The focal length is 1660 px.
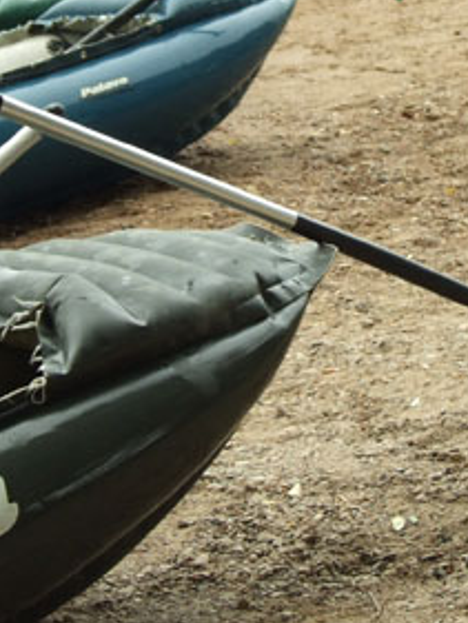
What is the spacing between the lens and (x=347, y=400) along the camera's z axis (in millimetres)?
4076

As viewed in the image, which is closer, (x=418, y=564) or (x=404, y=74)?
(x=418, y=564)

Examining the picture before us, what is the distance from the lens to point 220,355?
2.94 metres

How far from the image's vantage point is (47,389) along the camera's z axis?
2824 millimetres

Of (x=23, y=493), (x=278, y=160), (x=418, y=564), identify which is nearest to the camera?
(x=23, y=493)

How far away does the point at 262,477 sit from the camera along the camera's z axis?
12.4 ft

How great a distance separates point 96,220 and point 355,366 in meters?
1.46

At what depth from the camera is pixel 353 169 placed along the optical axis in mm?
5603

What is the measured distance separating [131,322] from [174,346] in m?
0.10

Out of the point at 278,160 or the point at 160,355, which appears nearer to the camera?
the point at 160,355

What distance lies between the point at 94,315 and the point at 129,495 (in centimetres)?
34

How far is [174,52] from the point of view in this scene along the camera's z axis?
213 inches

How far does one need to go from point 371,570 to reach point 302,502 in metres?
0.32

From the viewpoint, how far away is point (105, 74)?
5273mm

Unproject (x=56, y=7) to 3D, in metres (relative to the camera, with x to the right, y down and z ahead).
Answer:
(-0.60, -1.02, 5.52)

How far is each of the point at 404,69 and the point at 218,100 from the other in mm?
1197

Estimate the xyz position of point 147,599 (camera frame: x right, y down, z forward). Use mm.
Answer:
(-172, 570, 3376)

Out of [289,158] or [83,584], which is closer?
[83,584]

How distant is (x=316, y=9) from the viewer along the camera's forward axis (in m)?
7.64

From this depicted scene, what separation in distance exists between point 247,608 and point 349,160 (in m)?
2.65

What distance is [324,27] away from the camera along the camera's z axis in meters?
7.33

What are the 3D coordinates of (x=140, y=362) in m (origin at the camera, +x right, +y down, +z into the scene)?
(-0.16, 0.09, 2.89)

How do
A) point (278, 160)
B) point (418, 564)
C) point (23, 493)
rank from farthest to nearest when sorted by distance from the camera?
point (278, 160)
point (418, 564)
point (23, 493)
